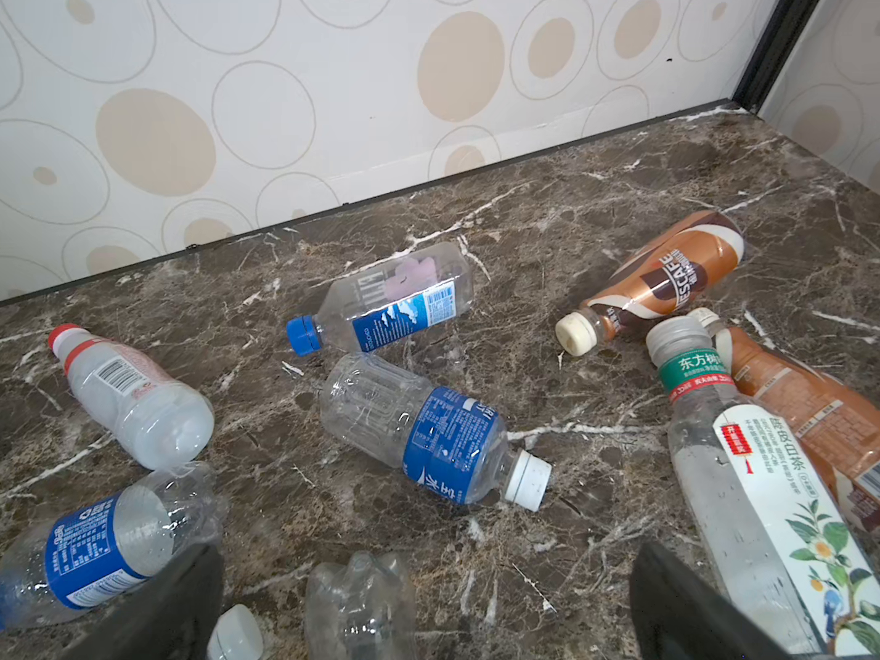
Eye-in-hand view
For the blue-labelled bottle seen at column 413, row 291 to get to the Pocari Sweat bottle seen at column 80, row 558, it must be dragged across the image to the left.
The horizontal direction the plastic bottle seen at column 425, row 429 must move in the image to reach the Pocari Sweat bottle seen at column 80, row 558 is left.
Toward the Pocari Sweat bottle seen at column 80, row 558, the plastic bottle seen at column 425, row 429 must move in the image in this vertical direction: down.
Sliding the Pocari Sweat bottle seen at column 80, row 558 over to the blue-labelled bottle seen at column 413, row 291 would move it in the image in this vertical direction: up.
